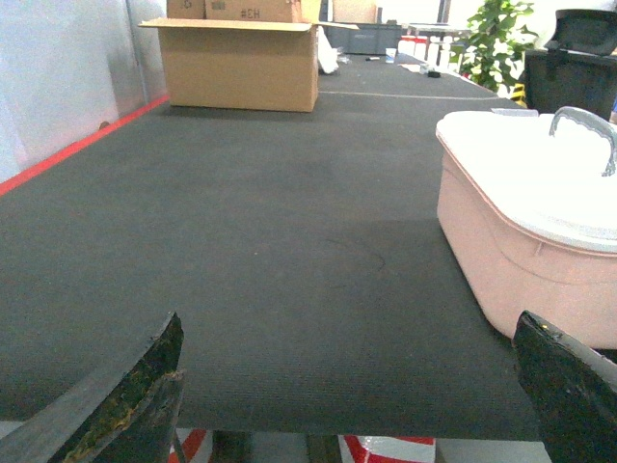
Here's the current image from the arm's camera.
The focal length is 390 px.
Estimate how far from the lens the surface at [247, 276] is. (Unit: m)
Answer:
Approximately 0.479 m.
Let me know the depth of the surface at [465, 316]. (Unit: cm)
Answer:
Maybe 42.5 cm.
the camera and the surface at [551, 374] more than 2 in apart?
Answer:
yes
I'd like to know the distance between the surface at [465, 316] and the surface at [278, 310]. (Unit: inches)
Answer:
Best guess: 8.1 in.
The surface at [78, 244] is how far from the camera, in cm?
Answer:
It's 52.9 cm away.
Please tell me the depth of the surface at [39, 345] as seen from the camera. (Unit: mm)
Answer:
That's 375 mm.
